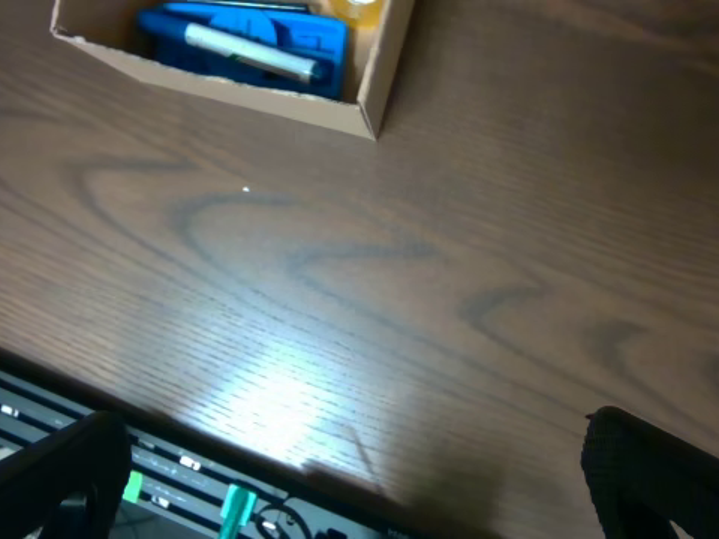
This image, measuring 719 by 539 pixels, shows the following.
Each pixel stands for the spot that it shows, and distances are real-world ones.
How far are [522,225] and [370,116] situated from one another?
5.49 inches

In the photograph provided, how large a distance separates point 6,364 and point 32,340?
29 millimetres

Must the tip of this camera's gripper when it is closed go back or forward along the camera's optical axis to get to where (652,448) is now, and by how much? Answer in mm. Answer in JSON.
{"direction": "back", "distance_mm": 18}

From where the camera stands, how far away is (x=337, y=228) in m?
0.367

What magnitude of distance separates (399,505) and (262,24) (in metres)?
0.369

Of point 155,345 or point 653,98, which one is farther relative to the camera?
point 155,345

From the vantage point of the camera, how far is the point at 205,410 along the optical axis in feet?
1.273

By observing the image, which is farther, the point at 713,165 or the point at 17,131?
the point at 17,131

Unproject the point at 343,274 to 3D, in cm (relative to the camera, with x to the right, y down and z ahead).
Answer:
(-1.2, 0.4, 36.9)

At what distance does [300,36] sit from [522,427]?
0.327 metres

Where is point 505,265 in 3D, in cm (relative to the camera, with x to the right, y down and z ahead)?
(10.7, -0.3, 35.7)

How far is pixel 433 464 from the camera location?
0.373 m

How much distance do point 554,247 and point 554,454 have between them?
0.154 metres

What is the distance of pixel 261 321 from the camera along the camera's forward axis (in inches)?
14.89

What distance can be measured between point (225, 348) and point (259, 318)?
3.8 cm

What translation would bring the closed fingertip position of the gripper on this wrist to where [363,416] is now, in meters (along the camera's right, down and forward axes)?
(0.005, 0.079, 0.281)

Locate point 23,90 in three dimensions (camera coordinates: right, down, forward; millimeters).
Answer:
(-273, -145, 385)

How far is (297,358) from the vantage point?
0.378 meters

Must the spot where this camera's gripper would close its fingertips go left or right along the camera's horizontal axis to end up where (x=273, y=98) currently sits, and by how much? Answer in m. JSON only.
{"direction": "left", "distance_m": 0.049}

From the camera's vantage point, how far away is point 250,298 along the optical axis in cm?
37.8

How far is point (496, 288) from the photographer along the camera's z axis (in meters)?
0.359

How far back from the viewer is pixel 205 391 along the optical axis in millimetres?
387

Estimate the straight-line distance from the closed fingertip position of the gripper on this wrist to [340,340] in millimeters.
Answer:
279

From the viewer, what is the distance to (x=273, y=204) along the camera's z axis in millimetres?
371

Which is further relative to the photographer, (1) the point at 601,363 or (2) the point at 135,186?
(2) the point at 135,186
